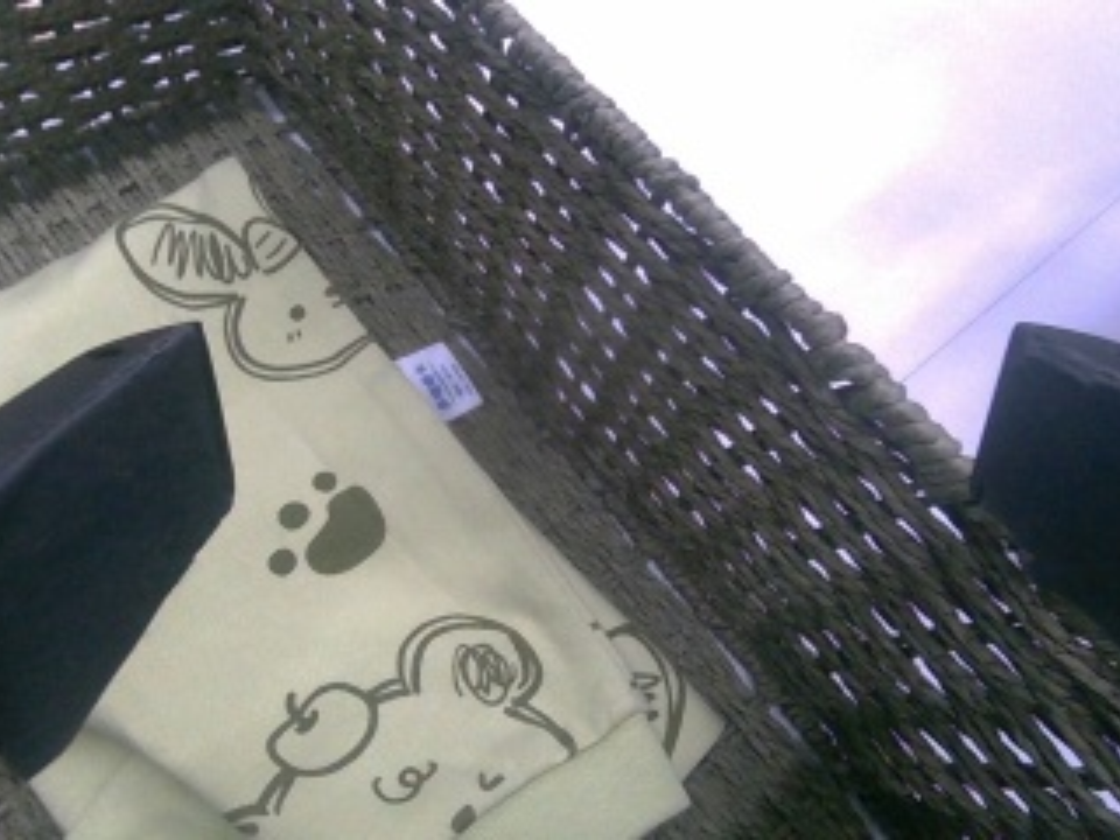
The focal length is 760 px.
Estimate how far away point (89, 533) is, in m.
0.066
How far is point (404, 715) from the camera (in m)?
0.162
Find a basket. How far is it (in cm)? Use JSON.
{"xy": [701, 439], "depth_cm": 17.4}
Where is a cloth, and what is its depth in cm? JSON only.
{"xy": [383, 680], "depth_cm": 16.7}
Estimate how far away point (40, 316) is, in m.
0.203
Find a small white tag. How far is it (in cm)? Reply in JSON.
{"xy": [460, 393], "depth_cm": 24.0}
